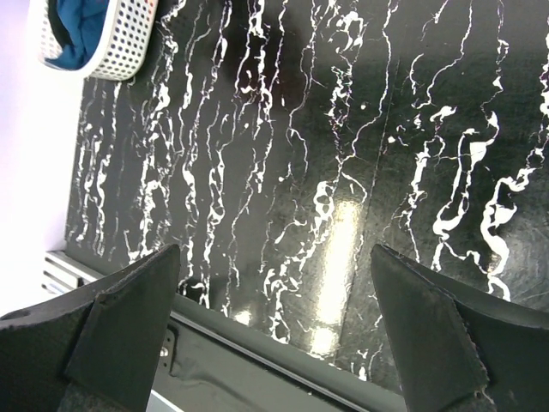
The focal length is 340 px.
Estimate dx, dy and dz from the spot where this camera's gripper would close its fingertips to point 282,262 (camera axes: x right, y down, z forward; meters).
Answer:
(0.007, 0.045, 0.263)

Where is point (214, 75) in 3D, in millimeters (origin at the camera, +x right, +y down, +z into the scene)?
(-90, -190, 472)

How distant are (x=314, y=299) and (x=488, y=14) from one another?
333mm

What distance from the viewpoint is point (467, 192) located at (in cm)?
31.2

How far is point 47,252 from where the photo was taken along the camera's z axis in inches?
27.75

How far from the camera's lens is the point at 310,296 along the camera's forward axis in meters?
0.39

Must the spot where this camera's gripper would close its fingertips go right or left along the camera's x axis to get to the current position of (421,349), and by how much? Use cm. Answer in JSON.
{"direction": "right", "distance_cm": 4.5}

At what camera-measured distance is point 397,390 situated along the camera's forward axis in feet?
1.12

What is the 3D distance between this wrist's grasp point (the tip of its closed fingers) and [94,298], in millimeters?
77

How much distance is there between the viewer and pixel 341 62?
0.38 m

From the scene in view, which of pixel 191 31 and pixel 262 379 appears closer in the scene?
pixel 262 379

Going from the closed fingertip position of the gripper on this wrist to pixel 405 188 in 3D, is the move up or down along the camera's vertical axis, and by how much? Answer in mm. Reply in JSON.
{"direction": "up", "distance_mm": 41}

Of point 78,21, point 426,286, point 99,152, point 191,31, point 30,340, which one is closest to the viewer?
point 30,340

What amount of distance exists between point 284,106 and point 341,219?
0.512ft

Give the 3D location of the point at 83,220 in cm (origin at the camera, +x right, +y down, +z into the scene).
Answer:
(-37.0, 2.0, 63.5)

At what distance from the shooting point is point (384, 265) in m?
0.13

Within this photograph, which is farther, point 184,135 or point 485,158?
point 184,135

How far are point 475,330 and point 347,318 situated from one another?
12.33 inches

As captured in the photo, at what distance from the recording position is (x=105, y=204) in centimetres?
60.1

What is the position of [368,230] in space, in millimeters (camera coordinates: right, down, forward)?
(97, 22, 359)

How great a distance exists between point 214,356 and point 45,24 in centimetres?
62.7

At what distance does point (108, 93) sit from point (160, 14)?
17.2 cm

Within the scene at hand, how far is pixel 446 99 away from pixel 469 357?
0.31 metres

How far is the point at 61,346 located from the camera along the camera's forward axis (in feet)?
0.23

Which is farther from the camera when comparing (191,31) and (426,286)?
(191,31)

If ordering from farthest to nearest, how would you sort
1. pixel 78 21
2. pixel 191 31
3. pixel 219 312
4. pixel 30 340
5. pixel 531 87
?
pixel 78 21
pixel 191 31
pixel 219 312
pixel 531 87
pixel 30 340

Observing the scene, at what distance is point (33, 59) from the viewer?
553 mm
